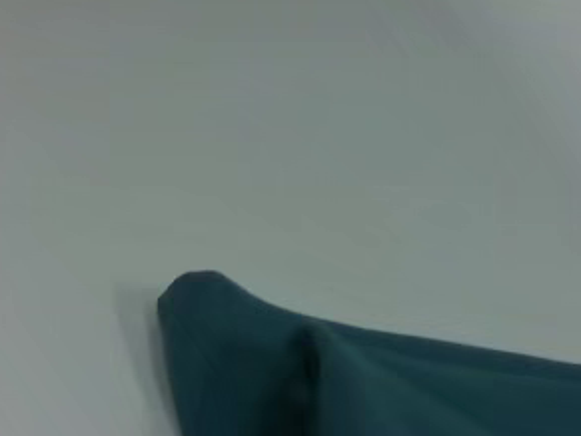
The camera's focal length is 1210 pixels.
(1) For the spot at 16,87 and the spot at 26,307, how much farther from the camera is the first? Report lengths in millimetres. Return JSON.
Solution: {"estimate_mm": 108}
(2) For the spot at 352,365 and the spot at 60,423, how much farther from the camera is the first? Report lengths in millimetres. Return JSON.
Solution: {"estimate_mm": 69}
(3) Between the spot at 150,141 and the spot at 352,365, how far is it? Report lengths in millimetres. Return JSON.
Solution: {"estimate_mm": 129}
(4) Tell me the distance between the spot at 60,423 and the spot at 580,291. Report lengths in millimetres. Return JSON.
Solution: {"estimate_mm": 259}
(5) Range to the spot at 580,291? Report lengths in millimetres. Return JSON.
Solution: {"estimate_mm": 491}
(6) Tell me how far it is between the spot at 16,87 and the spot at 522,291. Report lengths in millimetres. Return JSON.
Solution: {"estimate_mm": 204}
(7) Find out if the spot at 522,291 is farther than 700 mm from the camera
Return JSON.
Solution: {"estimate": false}
